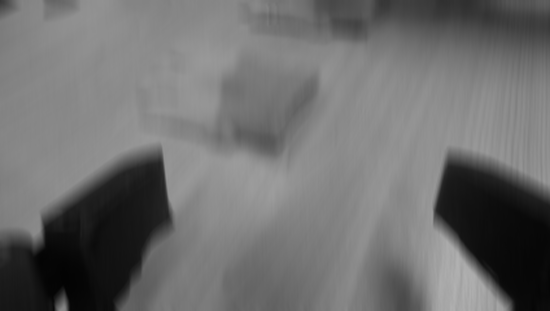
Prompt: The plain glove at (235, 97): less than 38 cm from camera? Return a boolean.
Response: true

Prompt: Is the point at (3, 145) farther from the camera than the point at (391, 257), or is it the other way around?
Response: the point at (3, 145)

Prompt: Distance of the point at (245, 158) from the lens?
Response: 15.6 cm

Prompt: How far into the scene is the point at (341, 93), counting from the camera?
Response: 17.9 cm

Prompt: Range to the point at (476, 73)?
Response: 17.5 cm

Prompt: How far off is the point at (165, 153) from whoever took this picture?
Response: 16.6 cm

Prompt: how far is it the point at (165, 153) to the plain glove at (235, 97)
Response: 5.3 cm

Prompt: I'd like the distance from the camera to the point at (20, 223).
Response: 14.8 cm

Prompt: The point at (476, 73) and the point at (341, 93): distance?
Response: 8.5 cm

